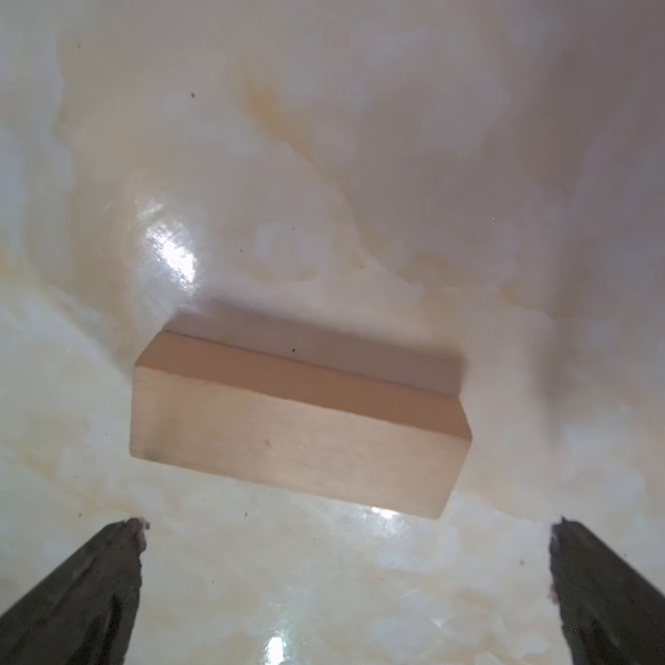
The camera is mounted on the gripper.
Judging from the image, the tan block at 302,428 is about 7.3 cm long.
